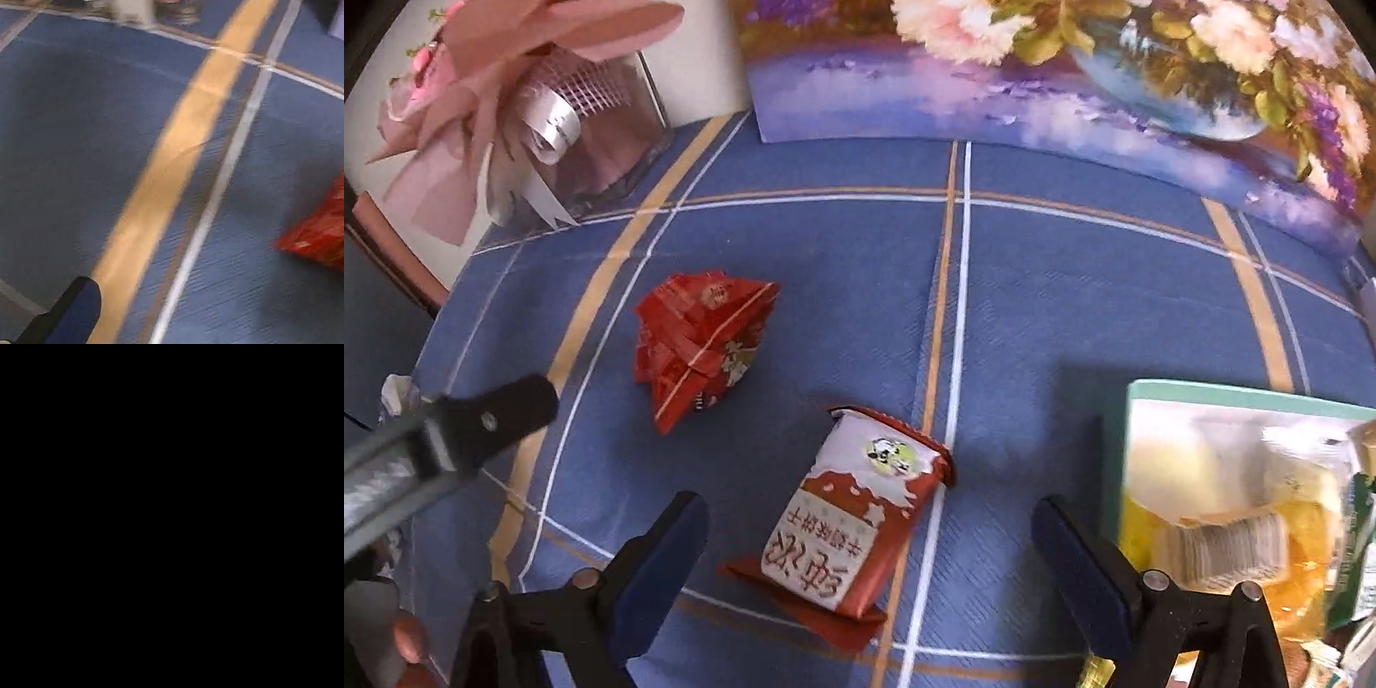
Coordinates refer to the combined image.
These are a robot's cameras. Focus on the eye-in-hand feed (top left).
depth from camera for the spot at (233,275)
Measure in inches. I'd estimate 6.5 in.
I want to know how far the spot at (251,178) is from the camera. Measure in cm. The depth is 19.2 cm.
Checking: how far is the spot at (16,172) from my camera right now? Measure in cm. Looks like 19.9 cm.
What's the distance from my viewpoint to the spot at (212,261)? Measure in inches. Its depth is about 6.7 in.
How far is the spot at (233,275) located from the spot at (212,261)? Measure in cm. Around 1.3 cm.
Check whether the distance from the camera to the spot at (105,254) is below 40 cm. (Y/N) Y
